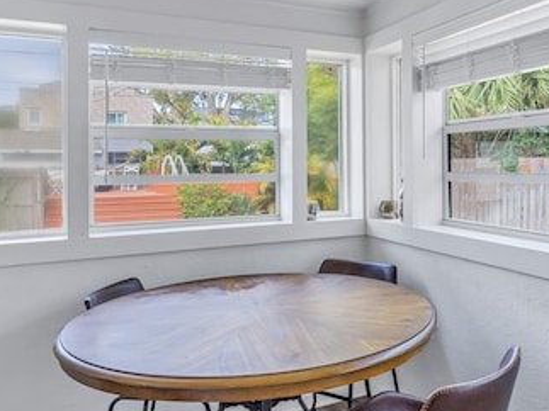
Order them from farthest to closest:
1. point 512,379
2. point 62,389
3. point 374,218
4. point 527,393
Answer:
point 374,218, point 62,389, point 527,393, point 512,379

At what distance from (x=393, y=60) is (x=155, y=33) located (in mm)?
1349

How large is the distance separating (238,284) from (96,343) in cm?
85

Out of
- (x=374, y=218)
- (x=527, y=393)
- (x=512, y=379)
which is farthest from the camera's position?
(x=374, y=218)

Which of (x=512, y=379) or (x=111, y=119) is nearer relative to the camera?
(x=512, y=379)

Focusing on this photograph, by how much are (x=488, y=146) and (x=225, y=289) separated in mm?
1408

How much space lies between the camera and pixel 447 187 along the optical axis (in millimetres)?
2582

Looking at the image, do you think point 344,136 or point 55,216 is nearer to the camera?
point 55,216

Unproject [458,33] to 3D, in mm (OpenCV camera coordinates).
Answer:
(849, -798, 2216)

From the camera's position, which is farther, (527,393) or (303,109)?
(303,109)

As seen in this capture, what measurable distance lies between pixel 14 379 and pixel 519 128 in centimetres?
251

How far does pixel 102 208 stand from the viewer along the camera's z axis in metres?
2.69

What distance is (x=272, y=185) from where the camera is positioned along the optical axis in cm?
300

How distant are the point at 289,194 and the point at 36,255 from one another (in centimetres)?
127

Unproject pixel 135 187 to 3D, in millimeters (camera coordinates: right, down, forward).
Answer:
(-698, -93, 2727)

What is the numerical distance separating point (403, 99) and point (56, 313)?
78.9 inches

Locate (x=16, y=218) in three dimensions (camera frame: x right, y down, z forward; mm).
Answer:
(-1186, 58, 2563)

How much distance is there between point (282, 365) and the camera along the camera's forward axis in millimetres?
1383

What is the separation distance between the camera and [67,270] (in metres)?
2.51

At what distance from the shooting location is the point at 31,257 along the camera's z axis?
2441mm

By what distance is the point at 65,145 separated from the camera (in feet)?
8.26

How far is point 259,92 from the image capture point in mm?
2907

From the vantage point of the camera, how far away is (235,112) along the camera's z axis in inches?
114
